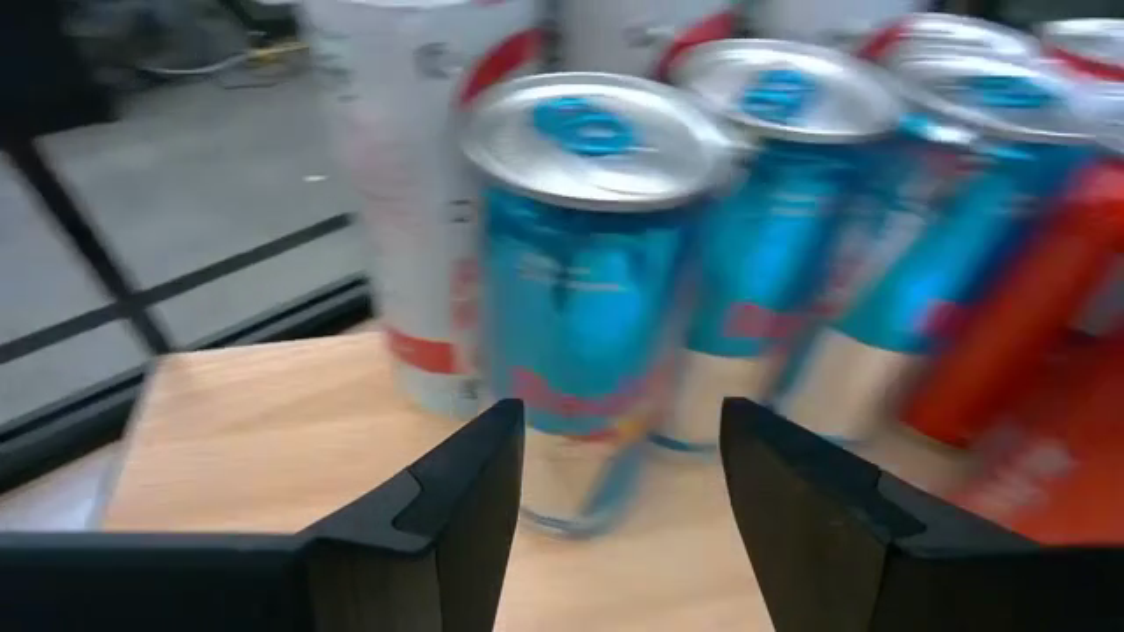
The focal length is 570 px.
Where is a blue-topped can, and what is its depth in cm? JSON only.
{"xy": [805, 104], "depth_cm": 12.9}
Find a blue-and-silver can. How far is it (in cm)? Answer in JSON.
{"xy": [1001, 143], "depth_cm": 12.7}
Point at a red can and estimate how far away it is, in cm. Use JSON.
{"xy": [1047, 488], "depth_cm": 15.6}
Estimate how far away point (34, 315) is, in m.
1.351
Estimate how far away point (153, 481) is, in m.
0.199
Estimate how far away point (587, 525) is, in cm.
18.6
